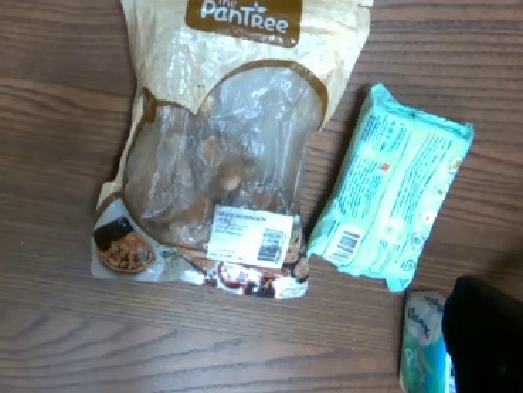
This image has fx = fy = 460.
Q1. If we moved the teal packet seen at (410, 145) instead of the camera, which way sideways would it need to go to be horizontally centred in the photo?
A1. left

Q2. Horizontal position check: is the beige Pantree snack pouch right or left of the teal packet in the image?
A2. left

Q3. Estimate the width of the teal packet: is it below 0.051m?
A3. nope

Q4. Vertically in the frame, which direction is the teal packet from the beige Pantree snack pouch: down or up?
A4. down

